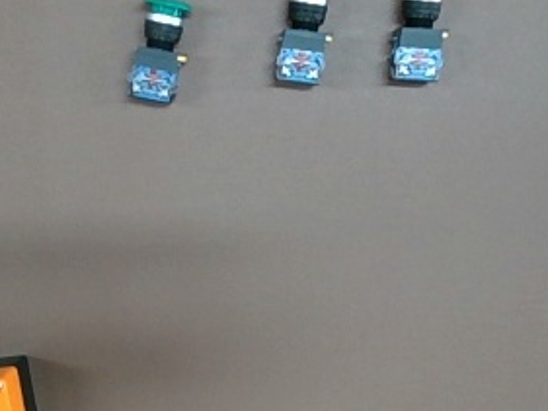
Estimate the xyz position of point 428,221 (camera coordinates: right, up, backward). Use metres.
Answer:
(0.124, -0.013, -0.625)

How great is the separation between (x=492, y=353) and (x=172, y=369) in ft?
0.883

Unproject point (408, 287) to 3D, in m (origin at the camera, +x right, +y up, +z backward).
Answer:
(0.110, -0.068, -0.631)

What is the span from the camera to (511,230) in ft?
2.063

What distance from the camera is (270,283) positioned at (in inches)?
24.64

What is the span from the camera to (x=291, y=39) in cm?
57.7

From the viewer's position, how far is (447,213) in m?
0.625

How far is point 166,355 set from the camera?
0.629 metres

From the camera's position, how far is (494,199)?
0.625 metres

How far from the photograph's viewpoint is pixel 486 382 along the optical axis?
643mm

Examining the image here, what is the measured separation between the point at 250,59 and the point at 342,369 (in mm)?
267

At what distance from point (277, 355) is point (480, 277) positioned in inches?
7.07

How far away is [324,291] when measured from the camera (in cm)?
62.8

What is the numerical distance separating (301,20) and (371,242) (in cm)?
18.6

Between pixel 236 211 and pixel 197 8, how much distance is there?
0.163 meters

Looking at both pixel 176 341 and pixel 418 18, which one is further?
pixel 176 341

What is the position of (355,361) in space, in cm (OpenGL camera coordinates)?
(6.8, -13.2, -63.6)

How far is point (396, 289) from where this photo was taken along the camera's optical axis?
631 mm

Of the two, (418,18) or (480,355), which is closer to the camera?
(418,18)

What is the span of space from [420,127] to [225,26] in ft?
0.573
